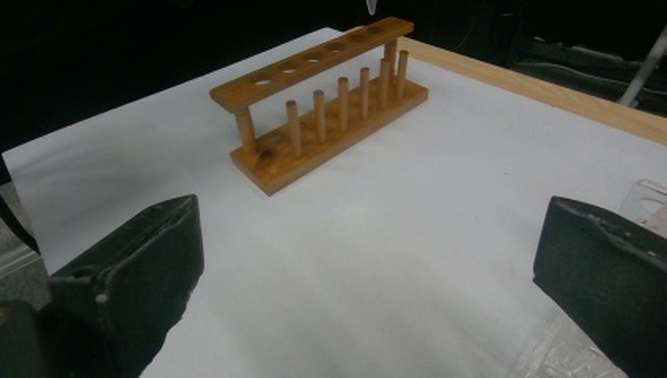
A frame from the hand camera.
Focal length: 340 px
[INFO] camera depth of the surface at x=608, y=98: 151 centimeters.
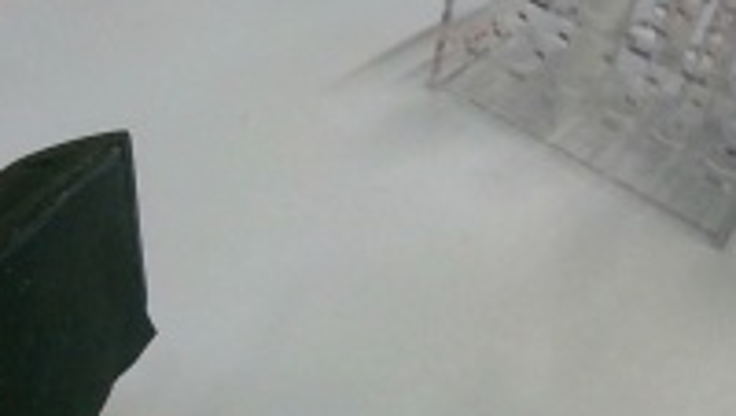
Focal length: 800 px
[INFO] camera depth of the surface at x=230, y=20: 41 centimeters.
